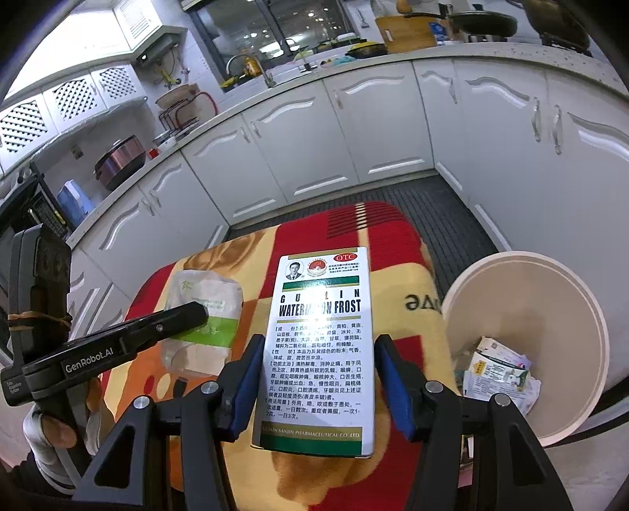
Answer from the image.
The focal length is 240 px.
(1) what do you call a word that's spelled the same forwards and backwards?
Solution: It's called a palindrome.
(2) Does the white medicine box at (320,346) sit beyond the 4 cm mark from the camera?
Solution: Yes
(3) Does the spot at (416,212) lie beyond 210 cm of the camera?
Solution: No
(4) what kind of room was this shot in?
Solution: It was shot in a kitchen.
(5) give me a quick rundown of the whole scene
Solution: A gripper is reaching over a colorful red and yellow cloth, with a printed white and green box between its jaws and a small clear and green packet next to it. Behind that is a kitchen with white cabinets, a curved countertop holding pots and pans, and a window. A bin with some trash in it stands on the right.
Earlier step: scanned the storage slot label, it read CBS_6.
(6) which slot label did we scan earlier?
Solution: CBS_6
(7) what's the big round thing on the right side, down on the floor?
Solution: It's a beige bin with some crumpled packaging inside.
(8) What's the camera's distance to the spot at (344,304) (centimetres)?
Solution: 10.9
